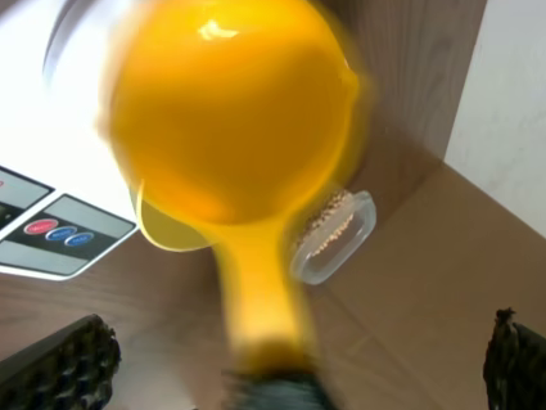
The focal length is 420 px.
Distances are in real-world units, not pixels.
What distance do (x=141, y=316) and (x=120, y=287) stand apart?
8.1 cm

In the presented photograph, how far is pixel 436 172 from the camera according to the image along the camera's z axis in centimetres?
95.3

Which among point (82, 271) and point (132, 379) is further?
point (132, 379)

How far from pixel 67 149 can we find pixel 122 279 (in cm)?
19.1

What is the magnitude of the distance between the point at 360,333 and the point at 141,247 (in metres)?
0.569

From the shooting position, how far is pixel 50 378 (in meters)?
0.076

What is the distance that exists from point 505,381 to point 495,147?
0.739m

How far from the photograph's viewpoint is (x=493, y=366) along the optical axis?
91mm

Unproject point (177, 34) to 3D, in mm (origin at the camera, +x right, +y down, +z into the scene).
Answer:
(-36, -66, 161)

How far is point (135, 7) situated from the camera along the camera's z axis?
0.158 m

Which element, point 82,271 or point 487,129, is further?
point 487,129

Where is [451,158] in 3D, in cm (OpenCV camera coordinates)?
(40.4, -10.5, 91.1)

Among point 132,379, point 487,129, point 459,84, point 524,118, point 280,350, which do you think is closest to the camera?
point 280,350

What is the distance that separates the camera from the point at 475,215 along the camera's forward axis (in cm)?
88.0

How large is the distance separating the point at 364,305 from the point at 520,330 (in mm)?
768

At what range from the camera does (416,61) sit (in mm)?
461

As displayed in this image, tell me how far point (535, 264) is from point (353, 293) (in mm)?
389

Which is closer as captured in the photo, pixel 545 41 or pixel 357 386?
pixel 545 41

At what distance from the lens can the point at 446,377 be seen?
2.470ft

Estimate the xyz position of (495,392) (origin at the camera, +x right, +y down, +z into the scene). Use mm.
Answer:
(50, 42, 90)

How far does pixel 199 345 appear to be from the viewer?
63.8cm

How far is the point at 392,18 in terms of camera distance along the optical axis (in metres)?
0.361

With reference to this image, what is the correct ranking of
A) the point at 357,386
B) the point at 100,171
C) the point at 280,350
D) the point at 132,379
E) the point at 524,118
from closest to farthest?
the point at 280,350 → the point at 100,171 → the point at 132,379 → the point at 524,118 → the point at 357,386
